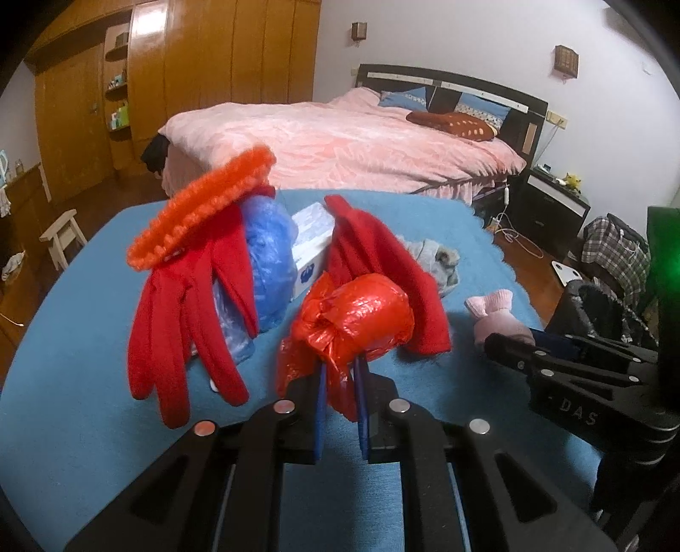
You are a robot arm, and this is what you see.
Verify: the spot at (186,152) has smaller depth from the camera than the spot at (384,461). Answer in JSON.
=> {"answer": false}
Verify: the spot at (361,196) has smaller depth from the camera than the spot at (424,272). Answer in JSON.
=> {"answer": false}
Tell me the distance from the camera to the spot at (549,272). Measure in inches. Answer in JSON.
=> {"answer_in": 46.7}
